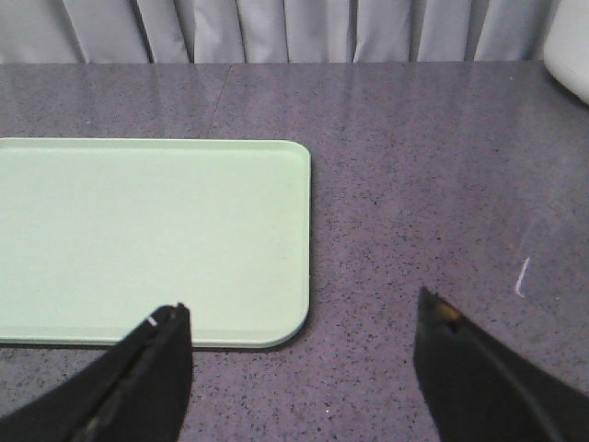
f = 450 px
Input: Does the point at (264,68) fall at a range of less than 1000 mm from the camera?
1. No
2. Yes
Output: 2.
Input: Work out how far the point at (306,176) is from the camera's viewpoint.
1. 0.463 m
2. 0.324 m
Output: 1.
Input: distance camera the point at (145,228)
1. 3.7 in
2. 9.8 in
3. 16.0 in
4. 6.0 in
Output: 3.
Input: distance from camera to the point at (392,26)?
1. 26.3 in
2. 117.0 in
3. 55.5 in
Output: 1.
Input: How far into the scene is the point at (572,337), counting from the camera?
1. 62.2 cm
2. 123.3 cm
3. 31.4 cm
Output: 3.
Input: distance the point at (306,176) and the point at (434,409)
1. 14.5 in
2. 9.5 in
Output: 1.
